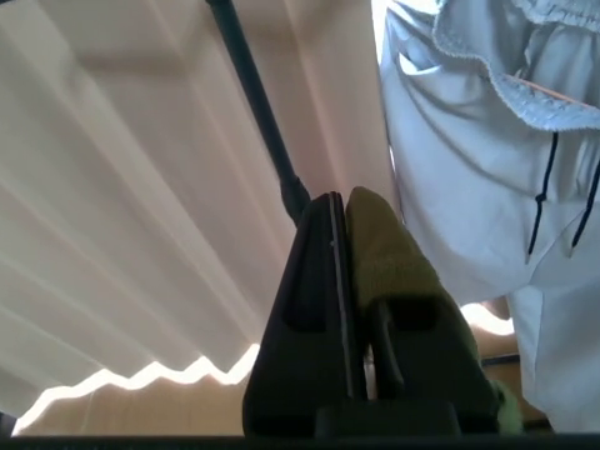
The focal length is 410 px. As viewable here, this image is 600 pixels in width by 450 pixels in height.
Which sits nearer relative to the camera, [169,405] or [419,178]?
[419,178]

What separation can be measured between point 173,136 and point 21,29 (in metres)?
0.21

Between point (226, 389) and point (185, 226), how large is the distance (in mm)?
644

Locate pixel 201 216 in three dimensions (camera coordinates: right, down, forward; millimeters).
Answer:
(-180, -15, 752)

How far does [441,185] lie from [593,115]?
24.4 centimetres

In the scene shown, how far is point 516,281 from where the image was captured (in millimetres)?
568

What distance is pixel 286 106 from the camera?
57.6 centimetres

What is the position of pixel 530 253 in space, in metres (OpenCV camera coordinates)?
(0.305, 0.037, 0.527)

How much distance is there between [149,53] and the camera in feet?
1.70

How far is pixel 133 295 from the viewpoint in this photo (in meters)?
0.93

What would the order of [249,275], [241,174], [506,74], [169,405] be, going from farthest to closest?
[169,405]
[249,275]
[241,174]
[506,74]

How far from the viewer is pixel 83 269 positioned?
33.34 inches

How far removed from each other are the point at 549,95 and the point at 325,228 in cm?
36.9

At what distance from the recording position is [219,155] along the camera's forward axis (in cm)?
64.1

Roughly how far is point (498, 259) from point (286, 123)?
0.36 meters

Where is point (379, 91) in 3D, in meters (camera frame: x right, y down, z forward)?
(0.119, -0.200, 0.607)

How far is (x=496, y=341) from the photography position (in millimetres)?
1074

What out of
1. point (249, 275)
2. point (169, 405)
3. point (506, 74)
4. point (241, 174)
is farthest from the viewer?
point (169, 405)

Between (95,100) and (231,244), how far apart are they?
1.140 ft

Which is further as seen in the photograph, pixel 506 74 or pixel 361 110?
pixel 361 110

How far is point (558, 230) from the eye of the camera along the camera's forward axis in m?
0.49

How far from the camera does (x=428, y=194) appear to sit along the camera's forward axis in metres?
0.59

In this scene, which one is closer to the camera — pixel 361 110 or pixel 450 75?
pixel 450 75
